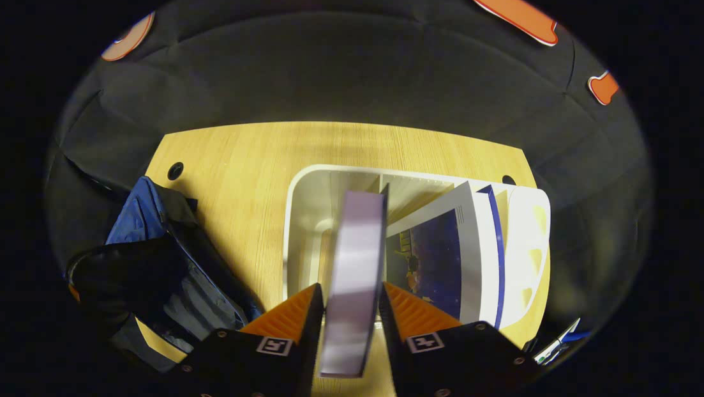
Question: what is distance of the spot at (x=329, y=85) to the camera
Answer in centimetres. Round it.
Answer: 29 cm

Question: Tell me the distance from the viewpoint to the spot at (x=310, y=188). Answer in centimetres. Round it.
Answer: 22 cm

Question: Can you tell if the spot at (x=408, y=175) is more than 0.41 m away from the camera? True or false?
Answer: False

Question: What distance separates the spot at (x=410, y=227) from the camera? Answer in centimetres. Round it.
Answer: 23 cm

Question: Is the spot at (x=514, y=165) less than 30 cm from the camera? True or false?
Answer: False

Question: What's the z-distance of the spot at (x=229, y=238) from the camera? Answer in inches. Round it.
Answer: 13 in

